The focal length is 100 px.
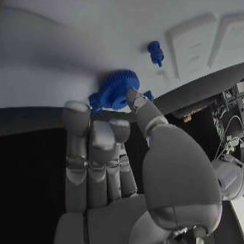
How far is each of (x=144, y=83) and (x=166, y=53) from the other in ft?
0.210

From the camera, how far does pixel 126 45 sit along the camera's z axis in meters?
0.087

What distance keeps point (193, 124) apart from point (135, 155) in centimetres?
216.2

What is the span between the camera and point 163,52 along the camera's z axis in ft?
0.337

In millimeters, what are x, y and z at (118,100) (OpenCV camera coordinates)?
(-4, -22, 129)

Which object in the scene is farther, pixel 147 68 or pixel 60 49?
pixel 147 68

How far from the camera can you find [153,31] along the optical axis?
0.076 metres

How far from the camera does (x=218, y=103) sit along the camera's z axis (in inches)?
33.96

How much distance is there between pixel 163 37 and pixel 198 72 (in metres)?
0.131

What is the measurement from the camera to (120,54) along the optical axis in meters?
0.096

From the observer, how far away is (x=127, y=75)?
0.119 m

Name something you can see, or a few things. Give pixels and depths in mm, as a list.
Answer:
- blue gear (115, 96): 127 mm

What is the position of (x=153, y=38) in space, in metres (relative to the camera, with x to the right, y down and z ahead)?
(0.027, -0.065, 0.083)

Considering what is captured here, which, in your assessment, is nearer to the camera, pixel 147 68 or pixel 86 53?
pixel 86 53

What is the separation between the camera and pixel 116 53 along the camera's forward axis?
0.303 feet

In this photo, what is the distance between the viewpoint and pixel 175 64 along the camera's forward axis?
0.124 meters

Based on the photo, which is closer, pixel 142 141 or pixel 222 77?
pixel 222 77

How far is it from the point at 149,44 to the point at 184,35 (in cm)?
3.6
